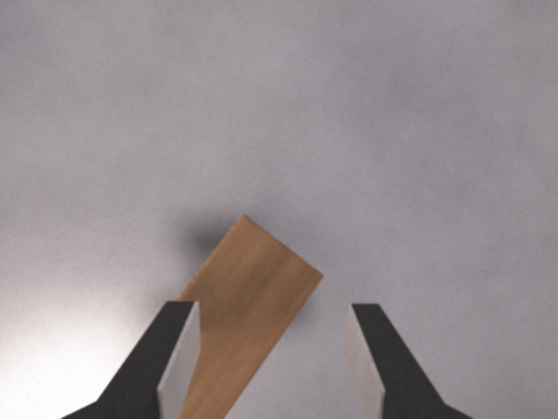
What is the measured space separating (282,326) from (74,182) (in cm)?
8.2

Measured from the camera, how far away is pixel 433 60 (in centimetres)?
14.6

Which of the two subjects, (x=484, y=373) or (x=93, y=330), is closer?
(x=93, y=330)

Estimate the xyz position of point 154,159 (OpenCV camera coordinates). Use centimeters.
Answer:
(-4.3, -1.7, 12.6)

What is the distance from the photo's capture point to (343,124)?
0.138m

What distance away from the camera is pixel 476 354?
0.456ft

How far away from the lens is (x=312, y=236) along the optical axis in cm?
13.3

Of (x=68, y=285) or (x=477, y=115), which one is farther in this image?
(x=477, y=115)

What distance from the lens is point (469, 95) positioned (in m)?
0.148

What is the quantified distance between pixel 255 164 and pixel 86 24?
0.075 m

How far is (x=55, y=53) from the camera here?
0.124 m

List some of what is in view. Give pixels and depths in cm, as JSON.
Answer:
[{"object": "block", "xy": [241, 313], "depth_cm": 10.1}]

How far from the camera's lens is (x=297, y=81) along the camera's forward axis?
0.136 m

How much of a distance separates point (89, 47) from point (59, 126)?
0.029m

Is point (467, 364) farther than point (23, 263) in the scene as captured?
Yes

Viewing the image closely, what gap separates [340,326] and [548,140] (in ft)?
0.378

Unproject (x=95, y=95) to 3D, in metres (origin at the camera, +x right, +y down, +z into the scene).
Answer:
(-0.062, -0.039, 0.125)

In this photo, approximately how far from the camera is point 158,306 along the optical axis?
0.401 feet
